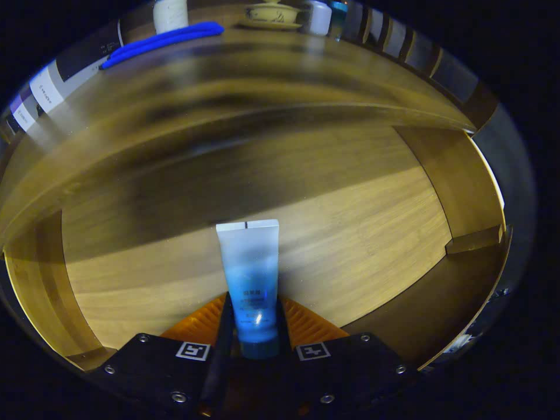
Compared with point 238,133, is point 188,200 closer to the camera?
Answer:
yes
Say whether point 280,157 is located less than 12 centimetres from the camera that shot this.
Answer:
no
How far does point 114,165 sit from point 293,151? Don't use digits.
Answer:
nineteen centimetres
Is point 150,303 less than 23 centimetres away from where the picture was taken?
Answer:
yes
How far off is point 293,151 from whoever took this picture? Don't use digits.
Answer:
eighteen centimetres
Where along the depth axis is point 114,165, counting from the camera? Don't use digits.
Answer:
fourteen centimetres
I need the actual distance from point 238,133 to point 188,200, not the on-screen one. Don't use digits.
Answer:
nine centimetres
